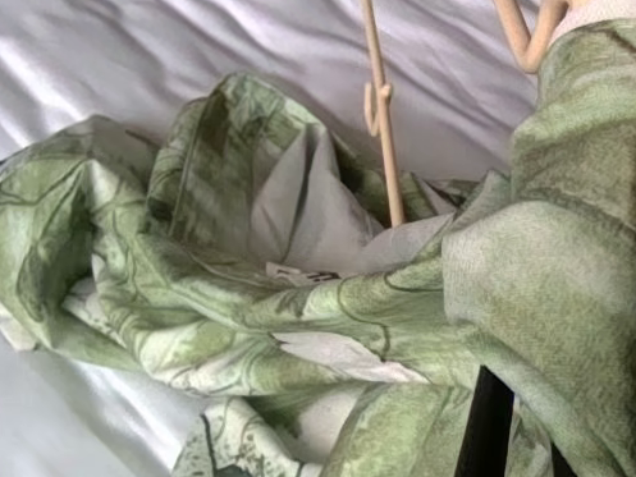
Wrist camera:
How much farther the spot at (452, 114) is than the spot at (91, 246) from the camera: 16 cm.
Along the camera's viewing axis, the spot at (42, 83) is 43 cm out.
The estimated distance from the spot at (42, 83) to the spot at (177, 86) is 6 cm.
